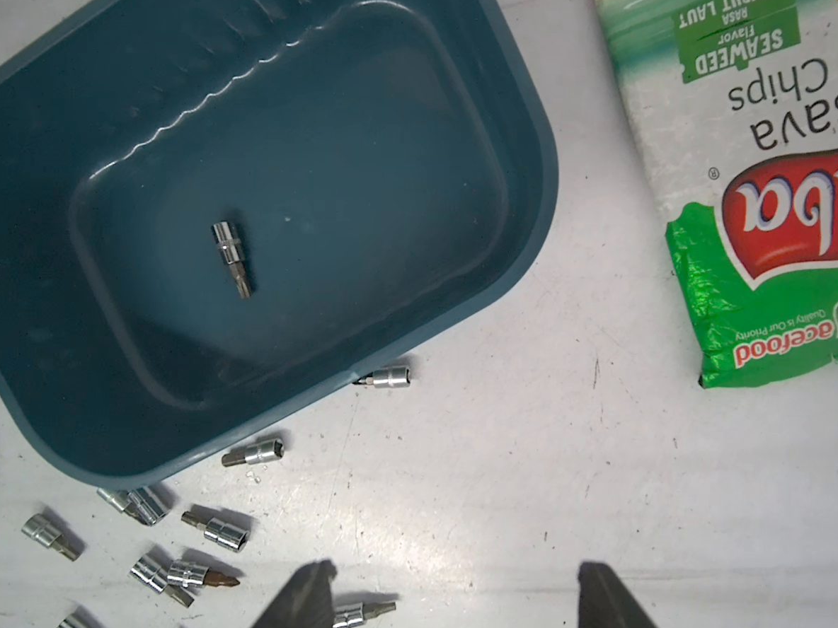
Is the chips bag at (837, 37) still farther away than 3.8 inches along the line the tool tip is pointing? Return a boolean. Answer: True
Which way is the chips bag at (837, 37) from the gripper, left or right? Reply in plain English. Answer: To reach the chips bag at (837, 37), the hand has to go right.
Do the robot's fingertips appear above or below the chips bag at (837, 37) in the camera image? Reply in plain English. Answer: In the camera image, the robot's fingertips are below the chips bag at (837, 37).
